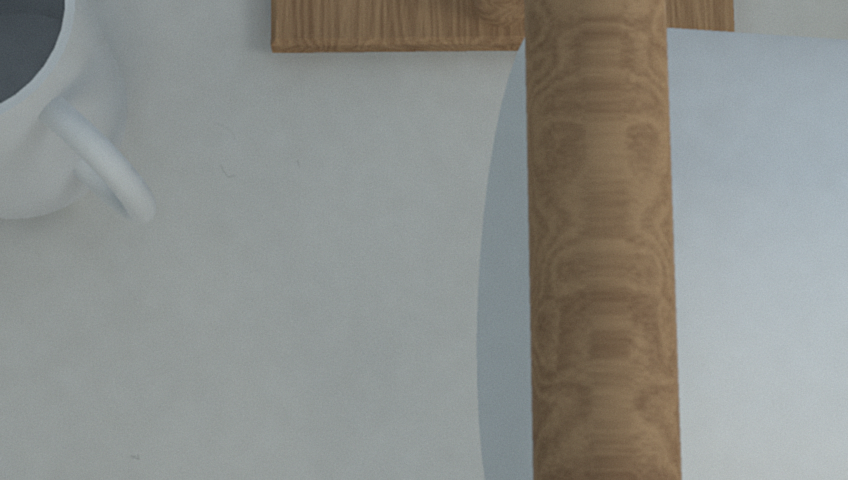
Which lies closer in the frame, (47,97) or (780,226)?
(780,226)

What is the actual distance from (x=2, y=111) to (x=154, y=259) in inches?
4.66

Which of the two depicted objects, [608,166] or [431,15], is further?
[431,15]

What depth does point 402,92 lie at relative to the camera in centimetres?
77.2

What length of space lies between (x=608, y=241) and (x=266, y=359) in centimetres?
46.8

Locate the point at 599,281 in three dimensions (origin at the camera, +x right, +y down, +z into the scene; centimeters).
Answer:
(2.3, 0.5, 29.0)

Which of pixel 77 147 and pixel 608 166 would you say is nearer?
pixel 608 166

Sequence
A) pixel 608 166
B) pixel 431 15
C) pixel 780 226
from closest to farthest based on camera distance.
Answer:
1. pixel 608 166
2. pixel 780 226
3. pixel 431 15

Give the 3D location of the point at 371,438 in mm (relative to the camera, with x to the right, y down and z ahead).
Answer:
(-18, 67, 745)

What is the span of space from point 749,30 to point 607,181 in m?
0.49

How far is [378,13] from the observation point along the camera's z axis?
76.6 cm

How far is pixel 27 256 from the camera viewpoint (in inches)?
29.92

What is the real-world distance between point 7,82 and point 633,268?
0.51 metres

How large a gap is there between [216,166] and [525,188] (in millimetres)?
403

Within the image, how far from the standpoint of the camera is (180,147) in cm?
76.8

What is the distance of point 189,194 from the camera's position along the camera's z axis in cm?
76.5

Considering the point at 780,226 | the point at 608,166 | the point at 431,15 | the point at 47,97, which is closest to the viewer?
the point at 608,166

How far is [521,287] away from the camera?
0.37 m

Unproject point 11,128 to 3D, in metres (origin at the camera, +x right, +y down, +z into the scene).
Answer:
(-0.124, -0.034, 0.669)

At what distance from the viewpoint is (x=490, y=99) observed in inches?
30.36

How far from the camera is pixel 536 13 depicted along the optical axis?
11.97 inches

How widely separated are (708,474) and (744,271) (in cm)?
3.2

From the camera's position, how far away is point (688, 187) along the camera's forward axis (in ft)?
1.08
